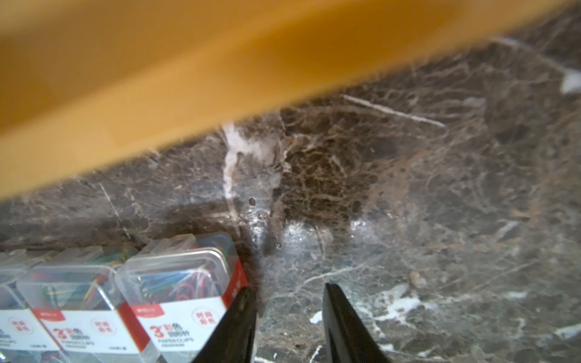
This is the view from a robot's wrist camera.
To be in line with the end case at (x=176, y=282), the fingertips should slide fifty-two millimetres to the left.
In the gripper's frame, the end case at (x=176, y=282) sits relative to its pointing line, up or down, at eight millimetres up.
